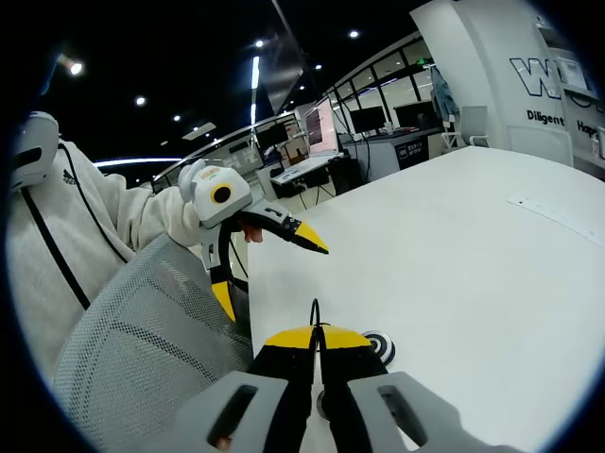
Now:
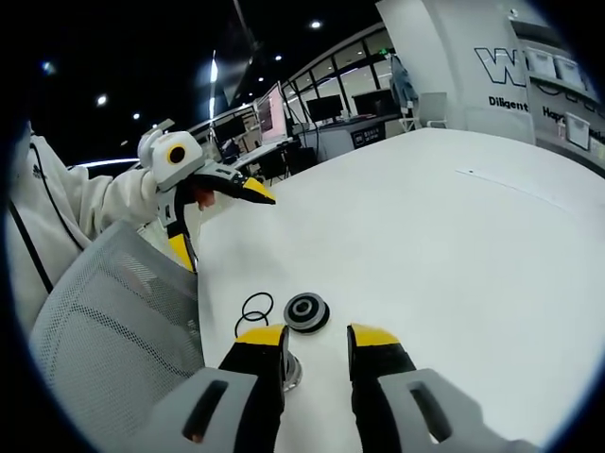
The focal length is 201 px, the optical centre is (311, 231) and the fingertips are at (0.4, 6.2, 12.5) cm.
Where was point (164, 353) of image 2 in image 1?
[212, 369]
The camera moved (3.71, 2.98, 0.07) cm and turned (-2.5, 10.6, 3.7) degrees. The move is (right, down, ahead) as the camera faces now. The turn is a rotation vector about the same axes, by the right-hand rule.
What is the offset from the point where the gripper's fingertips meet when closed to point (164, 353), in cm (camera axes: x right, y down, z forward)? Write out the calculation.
Same point in image 1: (212, 369)
Lens distortion: too large to triangulate
Depth by eye ≈ 16.8 cm
Right of the camera ≈ -18.9 cm
Down from the camera ≈ 15.6 cm
From the fingertips = (right, down, depth) - fingertips = (-18.9, 15.6, 16.8) - (0.4, 6.2, 12.5) = (-19.3, 9.4, 4.3) cm
Between the fingers? no
